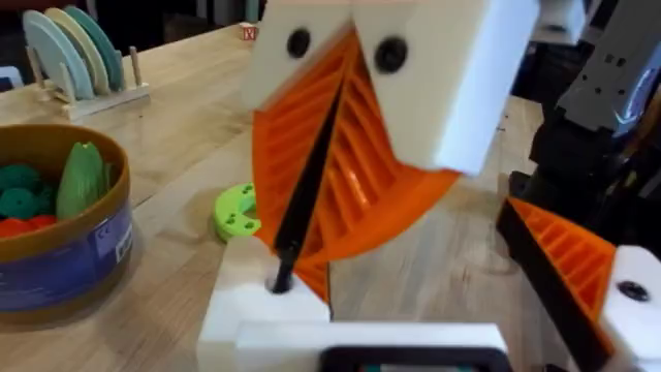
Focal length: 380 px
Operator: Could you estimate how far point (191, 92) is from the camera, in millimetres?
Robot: 618 mm
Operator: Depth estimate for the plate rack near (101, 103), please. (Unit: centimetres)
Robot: 52.6 cm
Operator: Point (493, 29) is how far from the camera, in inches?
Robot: 4.2 in
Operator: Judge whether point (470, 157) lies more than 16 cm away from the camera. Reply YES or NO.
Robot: NO
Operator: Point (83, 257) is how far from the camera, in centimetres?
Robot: 25.3 cm
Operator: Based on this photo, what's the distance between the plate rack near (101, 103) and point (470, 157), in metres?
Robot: 0.553 m
